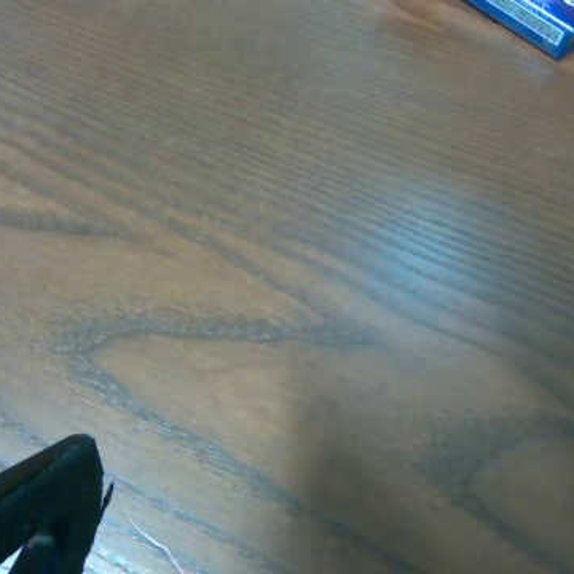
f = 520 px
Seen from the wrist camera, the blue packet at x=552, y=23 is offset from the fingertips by 10.2 cm right.
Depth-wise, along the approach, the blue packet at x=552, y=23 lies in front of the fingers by 21.6 cm.
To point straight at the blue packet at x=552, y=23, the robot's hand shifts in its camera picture up.
